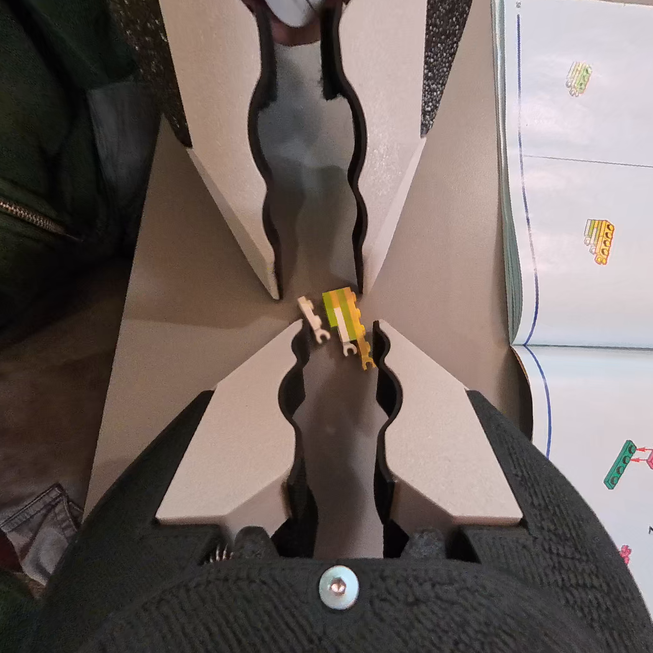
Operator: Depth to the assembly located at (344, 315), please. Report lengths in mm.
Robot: Around 150 mm.
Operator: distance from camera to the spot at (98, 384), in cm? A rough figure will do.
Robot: It's roughly 26 cm from the lens.
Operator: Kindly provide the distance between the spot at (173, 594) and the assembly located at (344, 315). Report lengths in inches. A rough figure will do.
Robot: 5 in
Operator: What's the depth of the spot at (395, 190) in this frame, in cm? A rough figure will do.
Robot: About 12 cm from the camera.
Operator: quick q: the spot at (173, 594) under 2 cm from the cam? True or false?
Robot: False.
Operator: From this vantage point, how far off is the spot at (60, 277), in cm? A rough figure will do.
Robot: The spot at (60, 277) sits about 28 cm away.
